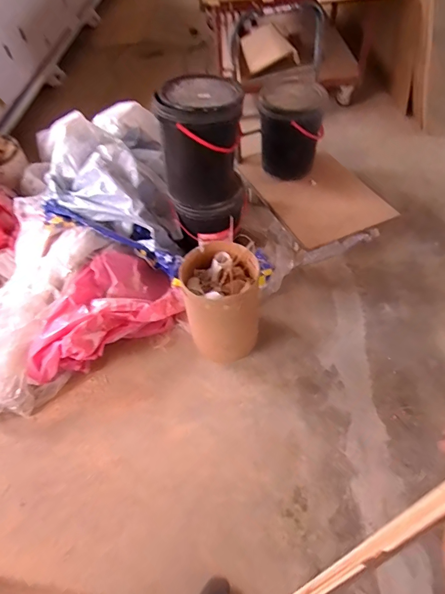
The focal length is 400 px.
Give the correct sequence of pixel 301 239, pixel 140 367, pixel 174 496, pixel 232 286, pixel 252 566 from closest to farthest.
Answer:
pixel 252 566
pixel 174 496
pixel 232 286
pixel 140 367
pixel 301 239

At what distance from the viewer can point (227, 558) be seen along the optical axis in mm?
1282

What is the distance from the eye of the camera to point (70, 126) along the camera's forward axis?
2.07 m

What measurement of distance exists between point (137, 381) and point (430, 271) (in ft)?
4.79

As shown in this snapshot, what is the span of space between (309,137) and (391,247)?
0.71 metres

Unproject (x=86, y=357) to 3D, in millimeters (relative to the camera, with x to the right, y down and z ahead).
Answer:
(-555, 246, 1650)

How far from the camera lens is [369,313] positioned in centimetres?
185.8

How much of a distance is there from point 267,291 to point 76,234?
919 millimetres

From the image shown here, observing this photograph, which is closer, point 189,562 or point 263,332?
point 189,562

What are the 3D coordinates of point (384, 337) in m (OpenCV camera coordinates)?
(0.707, 0.175, 1.766)

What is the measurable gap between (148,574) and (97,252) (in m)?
1.28

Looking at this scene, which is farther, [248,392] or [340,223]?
[340,223]

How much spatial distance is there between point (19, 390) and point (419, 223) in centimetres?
217.6

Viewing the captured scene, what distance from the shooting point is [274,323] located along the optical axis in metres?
1.80

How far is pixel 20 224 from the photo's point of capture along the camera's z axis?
194.0cm

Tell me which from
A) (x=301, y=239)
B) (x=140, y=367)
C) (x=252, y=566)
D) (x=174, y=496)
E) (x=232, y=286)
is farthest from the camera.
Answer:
(x=301, y=239)

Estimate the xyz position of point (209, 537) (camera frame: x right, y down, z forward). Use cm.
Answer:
(-4.2, 78.2, 132.0)

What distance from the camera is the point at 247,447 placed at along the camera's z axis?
1482mm

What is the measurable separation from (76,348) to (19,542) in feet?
2.24

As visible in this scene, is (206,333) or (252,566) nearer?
(252,566)

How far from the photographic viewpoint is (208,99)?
61.70 inches

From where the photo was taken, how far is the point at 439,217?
2248mm

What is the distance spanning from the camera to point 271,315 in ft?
5.99
